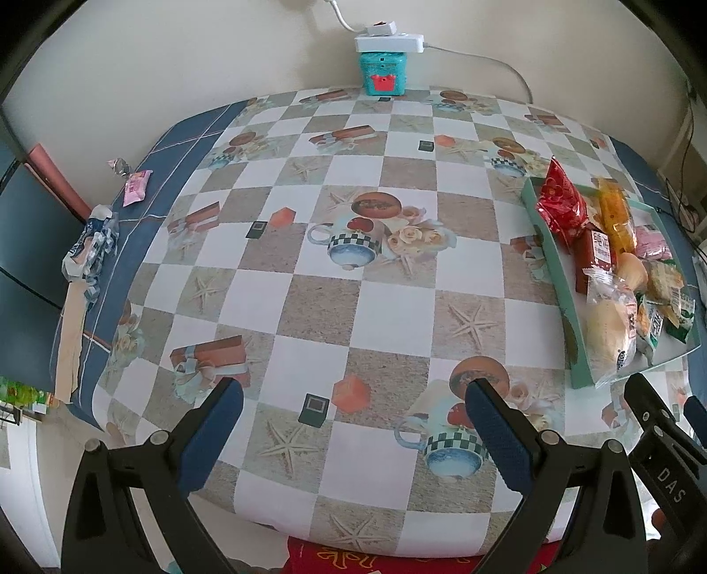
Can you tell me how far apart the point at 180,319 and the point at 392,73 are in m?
0.486

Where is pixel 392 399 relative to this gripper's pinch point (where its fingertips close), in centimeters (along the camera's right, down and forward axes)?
(3.1, 3.8, 6.4)

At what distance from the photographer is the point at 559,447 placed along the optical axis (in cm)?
5.4

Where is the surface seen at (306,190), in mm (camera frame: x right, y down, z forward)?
(-54, -133, 297)

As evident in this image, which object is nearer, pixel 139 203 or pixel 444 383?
pixel 444 383

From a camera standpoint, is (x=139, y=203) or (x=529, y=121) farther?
(x=139, y=203)

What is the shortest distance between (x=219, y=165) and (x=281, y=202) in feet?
0.564

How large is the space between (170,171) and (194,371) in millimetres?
405

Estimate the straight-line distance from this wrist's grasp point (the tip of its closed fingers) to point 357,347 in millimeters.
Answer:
86

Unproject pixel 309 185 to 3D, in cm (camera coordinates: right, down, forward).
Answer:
(-5.0, -14.1, 30.0)

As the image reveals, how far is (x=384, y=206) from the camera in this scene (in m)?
0.272

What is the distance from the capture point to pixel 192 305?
0.833 ft

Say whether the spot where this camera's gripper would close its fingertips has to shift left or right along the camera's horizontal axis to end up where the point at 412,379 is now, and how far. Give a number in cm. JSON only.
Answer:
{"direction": "right", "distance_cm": 4.6}

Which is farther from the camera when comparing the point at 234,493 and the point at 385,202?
the point at 385,202

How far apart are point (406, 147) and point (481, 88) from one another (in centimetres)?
29.0

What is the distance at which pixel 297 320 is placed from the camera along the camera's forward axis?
0.232 meters

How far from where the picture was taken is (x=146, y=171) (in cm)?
37.9

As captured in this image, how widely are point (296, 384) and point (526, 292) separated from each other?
220mm

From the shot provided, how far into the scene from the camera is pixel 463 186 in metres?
0.272

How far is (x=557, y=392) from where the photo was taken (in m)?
0.174

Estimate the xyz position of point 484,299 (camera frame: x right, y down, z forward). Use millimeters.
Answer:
(117, -3, 218)

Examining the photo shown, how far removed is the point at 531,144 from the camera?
0.972ft

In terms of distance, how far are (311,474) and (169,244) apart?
12.79 inches

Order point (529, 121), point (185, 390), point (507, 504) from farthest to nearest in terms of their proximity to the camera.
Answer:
point (529, 121), point (185, 390), point (507, 504)

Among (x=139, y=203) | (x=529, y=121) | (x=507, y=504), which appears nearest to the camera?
(x=507, y=504)

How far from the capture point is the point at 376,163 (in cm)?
30.1

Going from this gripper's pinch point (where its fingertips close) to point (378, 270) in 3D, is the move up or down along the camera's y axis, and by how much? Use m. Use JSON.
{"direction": "up", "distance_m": 0.064}
